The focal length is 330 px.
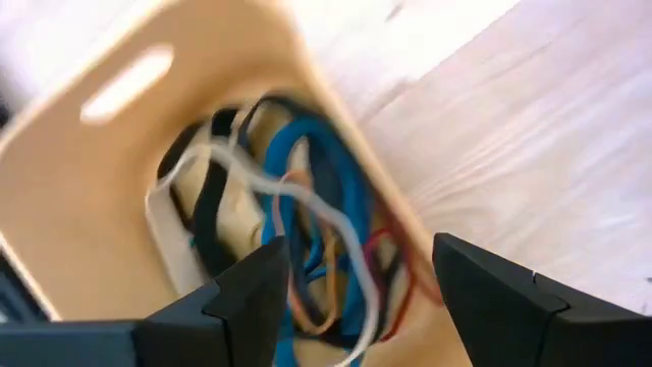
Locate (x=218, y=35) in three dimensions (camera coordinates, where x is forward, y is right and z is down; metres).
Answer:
(0.135, -0.045, -0.062)

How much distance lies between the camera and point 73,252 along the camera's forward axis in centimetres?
14.8

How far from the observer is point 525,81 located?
17.6 cm

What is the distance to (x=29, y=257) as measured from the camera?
0.13 metres

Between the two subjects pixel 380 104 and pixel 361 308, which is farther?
pixel 380 104

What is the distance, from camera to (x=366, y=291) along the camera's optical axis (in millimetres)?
158

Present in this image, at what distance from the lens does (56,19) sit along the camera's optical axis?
0.20 m

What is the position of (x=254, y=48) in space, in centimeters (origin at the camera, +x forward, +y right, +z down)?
(15.0, -3.4, -6.3)

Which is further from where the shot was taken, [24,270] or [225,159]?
[225,159]

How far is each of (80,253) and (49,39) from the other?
0.459 ft

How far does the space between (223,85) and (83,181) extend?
0.08m

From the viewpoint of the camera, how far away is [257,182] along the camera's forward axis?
17.3cm

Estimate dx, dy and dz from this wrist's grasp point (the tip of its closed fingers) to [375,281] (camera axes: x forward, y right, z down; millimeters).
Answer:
(50, 12, 26)

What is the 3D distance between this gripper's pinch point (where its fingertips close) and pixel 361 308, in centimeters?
6.4

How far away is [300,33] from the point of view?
18.4cm

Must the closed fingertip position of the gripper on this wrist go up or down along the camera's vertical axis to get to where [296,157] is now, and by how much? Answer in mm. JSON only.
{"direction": "up", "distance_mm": 35}

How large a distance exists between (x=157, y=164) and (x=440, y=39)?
175 mm

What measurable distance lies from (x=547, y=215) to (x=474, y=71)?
0.09m

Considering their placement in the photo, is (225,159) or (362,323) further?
(225,159)

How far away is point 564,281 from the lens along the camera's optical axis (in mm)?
184

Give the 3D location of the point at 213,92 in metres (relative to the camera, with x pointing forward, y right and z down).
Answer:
(0.176, -0.062, -0.051)

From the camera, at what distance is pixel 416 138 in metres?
0.18

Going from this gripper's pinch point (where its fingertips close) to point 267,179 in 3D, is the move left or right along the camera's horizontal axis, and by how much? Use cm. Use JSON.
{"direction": "left", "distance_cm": 4.2}

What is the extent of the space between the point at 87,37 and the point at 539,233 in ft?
0.94
